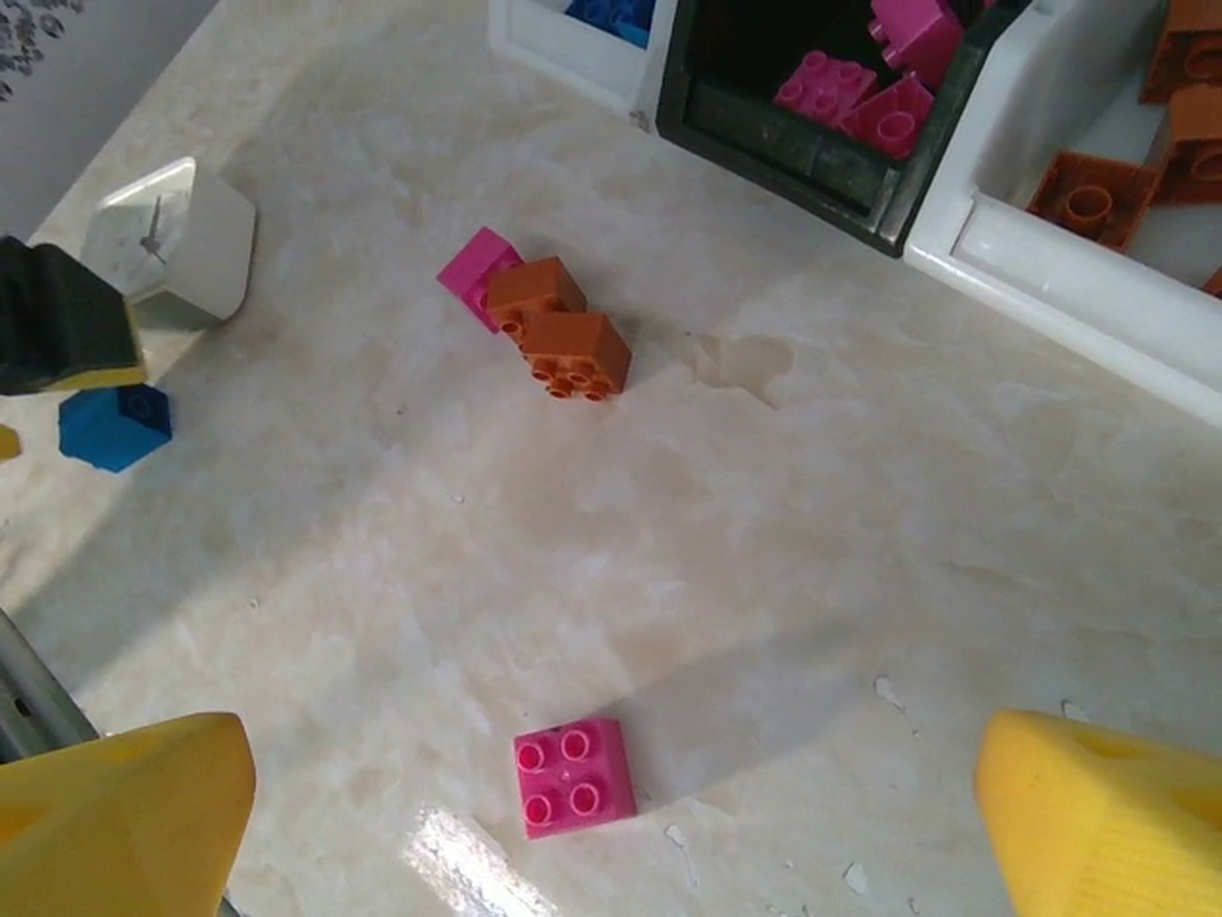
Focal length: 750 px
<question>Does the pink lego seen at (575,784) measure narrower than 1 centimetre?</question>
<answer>no</answer>
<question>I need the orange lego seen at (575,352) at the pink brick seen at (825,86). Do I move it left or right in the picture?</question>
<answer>right</answer>
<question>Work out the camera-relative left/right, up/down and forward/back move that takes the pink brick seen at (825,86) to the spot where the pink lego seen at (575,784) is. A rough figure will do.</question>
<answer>10 centimetres to the left, then 25 centimetres down, then 6 centimetres back</answer>
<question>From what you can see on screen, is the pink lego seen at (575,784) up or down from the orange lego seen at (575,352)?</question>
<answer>down</answer>
